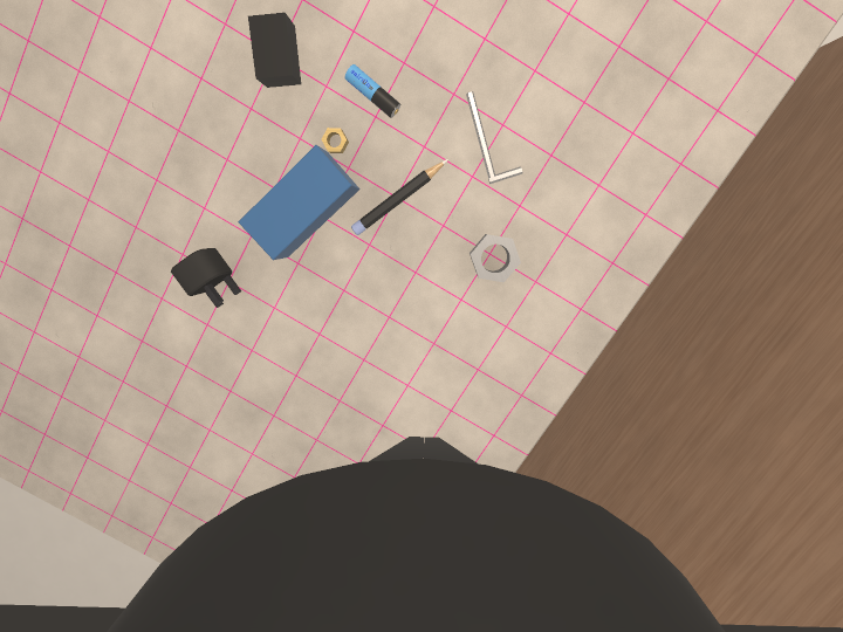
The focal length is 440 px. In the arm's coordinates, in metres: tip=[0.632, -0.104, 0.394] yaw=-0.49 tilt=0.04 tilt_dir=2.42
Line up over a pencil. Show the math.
Pencil: pixel (396, 199)
Where the gripper would land: (439, 288)
Gap right in the picture ≈ -0.040 m
Gap up in the picture ≈ 0.079 m
Picture right, in the arm's axes = (cos(yaw), sin(yaw)) = (cos(-0.49), sin(-0.49)) = (0.882, -0.471)
Picture up, in the arm's axes = (-sin(yaw), cos(yaw)) = (0.471, 0.882)
Move = gap right * picture right + gap up * picture up = -0.040 * (0.882, -0.471) + 0.079 * (0.471, 0.882) = (0.002, 0.089) m
Goal = tip + move = (0.632, -0.104) + (0.002, 0.089) = (0.634, -0.015) m
Length of the move = sqrt(0.002^2 + 0.089^2) = 0.089 m
Lined up before the move (within 0.02 m)? 0.089 >= 0.02, so no
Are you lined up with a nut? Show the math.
Nut: pixel (508, 263)
Where the gripper would land: (439, 288)
Gap right in the picture ≈ 0.060 m
Gap up in the picture ≈ 0.025 m
Picture right, in the arm's axes = (cos(yaw), sin(yaw)) = (cos(-0.49), sin(-0.49)) = (0.882, -0.471)
Picture up, in the arm's axes = (-sin(yaw), cos(yaw)) = (0.471, 0.882)
Move = gap right * picture right + gap up * picture up = 0.060 * (0.882, -0.471) + 0.025 * (0.471, 0.882) = (0.065, -0.006) m
Goal = tip + move = (0.632, -0.104) + (0.065, -0.006) = (0.697, -0.110) m
Length of the move = sqrt(0.065^2 + (-0.006)^2) = 0.065 m
Lined up (within 0.02 m)? 0.065 >= 0.02, so no
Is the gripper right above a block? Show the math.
Block: pixel (299, 204)
Where the gripper would land: (439, 288)
Gap right in the picture ≈ -0.118 m
Gap up in the picture ≈ 0.072 m
Picture right, in the arm's axes = (cos(yaw), sin(yaw)) = (cos(-0.49), sin(-0.49)) = (0.882, -0.471)
Picture up, in the arm's axes = (-sin(yaw), cos(yaw)) = (0.471, 0.882)
Move = gap right * picture right + gap up * picture up = -0.118 * (0.882, -0.471) + 0.072 * (0.471, 0.882) = (-0.070, 0.119) m
Goal = tip + move = (0.632, -0.104) + (-0.070, 0.119) = (0.562, 0.015) m
Length of the move = sqrt((-0.070)^2 + 0.119^2) = 0.138 m
Lined up (within 0.02 m)? 0.138 >= 0.02, so no
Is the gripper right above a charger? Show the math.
Charger: pixel (204, 274)
Where the gripper would land: (439, 288)
Gap right in the picture ≈ -0.203 m
Gap up in the picture ≈ 0.012 m
Picture right, in the arm's axes = (cos(yaw), sin(yaw)) = (cos(-0.49), sin(-0.49)) = (0.882, -0.471)
Picture up, in the arm's axes = (-sin(yaw), cos(yaw)) = (0.471, 0.882)
Move = gap right * picture right + gap up * picture up = -0.203 * (0.882, -0.471) + 0.012 * (0.471, 0.882) = (-0.173, 0.106) m
Goal = tip + move = (0.632, -0.104) + (-0.173, 0.106) = (0.459, 0.002) m
Length of the move = sqrt((-0.173)^2 + 0.106^2) = 0.203 m
Lined up (within 0.02 m)? 0.203 >= 0.02, so no
